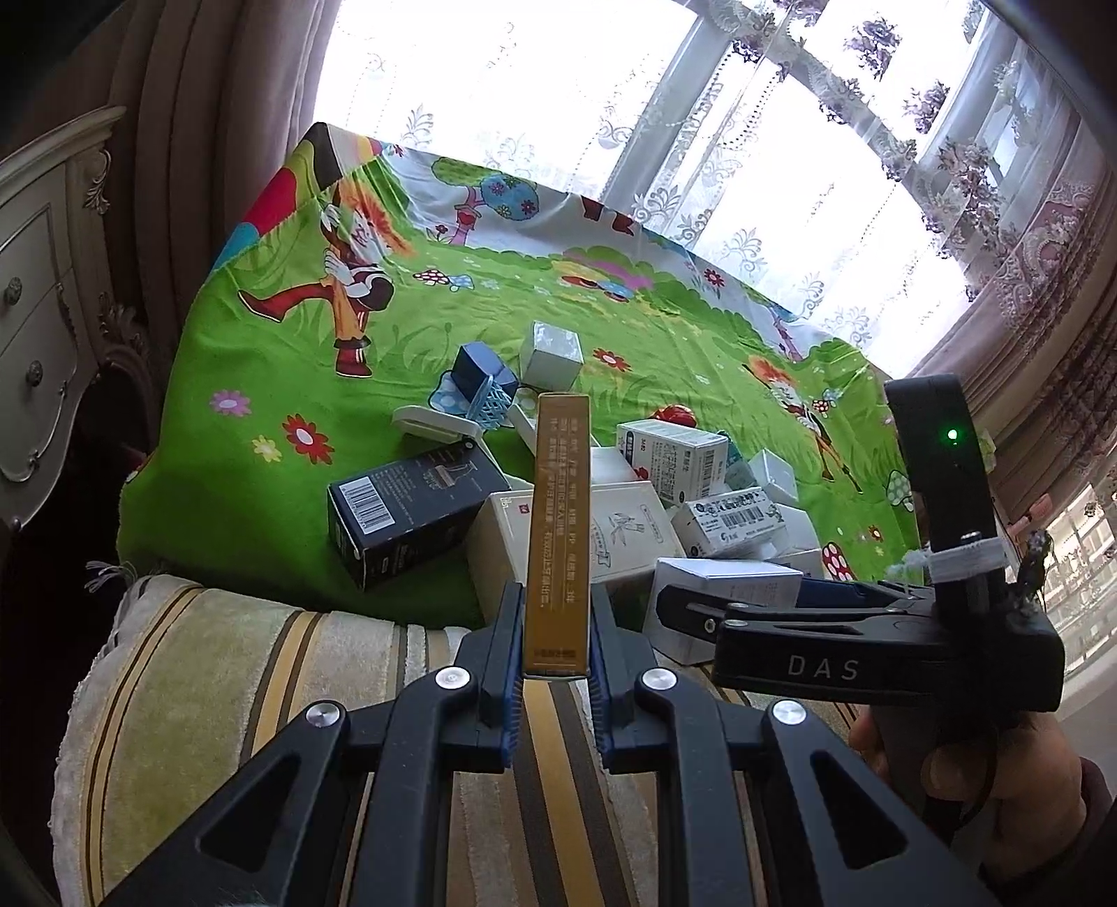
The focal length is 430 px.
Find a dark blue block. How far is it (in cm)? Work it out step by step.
Location: (475, 363)
Edge pixels: (462, 394), (500, 359)
Apparent size = √((500 - 462)² + (394 - 359)²) = 52 px
True size ≈ 3.6 cm
Depth = focal length · true size / apparent size = 430 · 3.6 / 52 = 29.8 cm
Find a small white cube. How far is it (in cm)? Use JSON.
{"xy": [773, 474], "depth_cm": 33.2}
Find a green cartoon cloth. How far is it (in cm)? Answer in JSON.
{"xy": [374, 256], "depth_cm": 35.6}
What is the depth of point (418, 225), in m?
0.45
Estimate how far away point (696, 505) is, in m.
0.23
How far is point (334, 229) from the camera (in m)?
0.30
